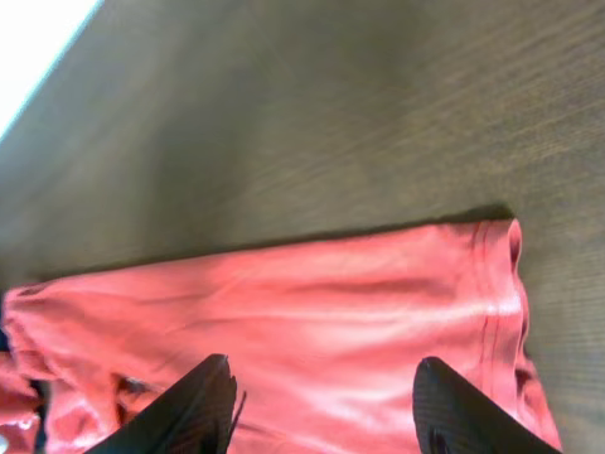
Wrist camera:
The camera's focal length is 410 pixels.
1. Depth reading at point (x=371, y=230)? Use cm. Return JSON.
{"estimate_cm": 25.6}
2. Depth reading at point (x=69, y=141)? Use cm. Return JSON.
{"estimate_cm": 48.9}
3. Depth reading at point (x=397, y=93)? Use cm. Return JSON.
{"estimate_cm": 23.1}
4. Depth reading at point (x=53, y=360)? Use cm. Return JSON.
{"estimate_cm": 52.9}
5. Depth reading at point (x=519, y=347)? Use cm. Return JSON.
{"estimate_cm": 20.3}
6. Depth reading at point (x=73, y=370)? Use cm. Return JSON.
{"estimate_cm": 49.9}
